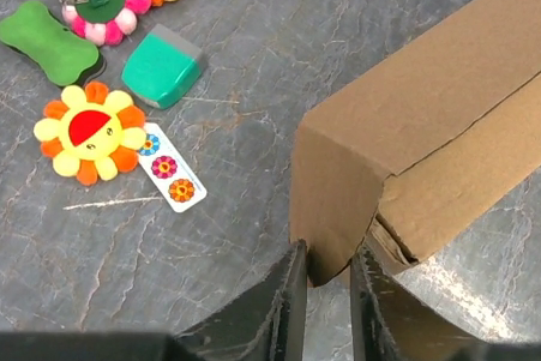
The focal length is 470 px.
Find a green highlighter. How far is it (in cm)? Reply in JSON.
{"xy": [162, 68], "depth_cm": 33.2}
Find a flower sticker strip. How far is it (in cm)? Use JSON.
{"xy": [175, 181], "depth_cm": 33.2}
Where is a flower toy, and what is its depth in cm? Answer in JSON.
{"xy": [90, 133], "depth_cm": 31.7}
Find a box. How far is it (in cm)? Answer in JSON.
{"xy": [415, 149], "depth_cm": 12.7}
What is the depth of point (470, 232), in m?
0.341
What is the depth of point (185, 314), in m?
0.313
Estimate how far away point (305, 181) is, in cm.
15.1
